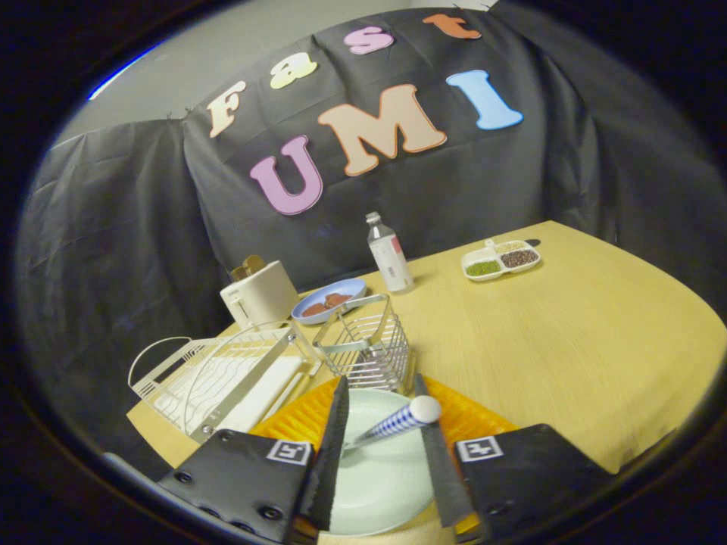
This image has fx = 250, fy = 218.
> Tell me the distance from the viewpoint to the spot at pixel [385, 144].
72.8 cm
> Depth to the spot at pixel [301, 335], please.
37.4 cm
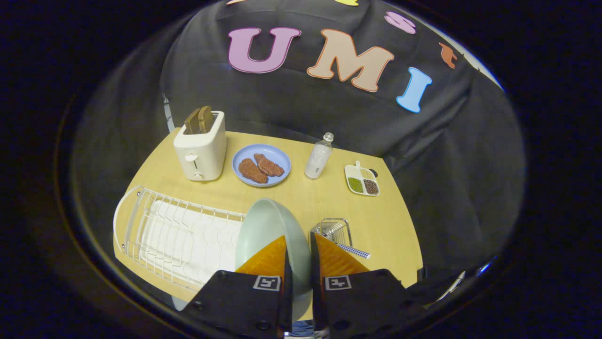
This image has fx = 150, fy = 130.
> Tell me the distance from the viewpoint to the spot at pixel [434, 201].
74.3 cm
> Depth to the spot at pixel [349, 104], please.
65.9 cm
